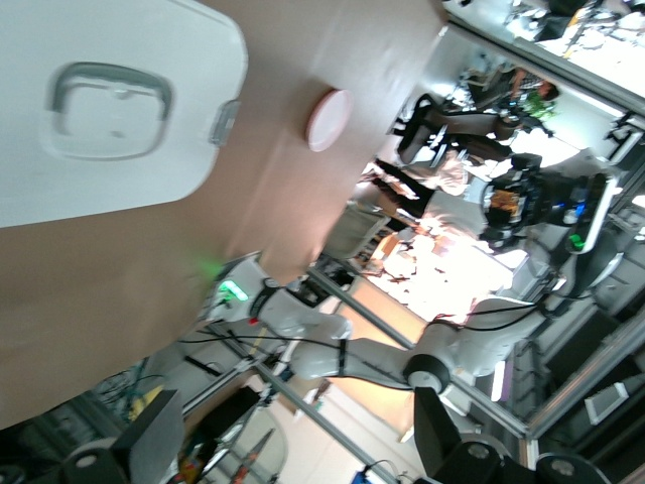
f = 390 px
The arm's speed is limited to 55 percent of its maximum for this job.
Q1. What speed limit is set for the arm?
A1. The arm's speed is limited to 55 percent of its maximum.

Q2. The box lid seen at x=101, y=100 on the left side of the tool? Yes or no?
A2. Yes.

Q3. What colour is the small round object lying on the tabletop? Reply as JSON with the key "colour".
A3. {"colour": "pink"}

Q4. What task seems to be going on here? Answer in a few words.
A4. Robot arms working at a table

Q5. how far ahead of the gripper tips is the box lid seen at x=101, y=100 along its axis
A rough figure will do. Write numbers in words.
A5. Twenty-one centimetres.

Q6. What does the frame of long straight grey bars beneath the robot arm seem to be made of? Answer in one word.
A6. Metal

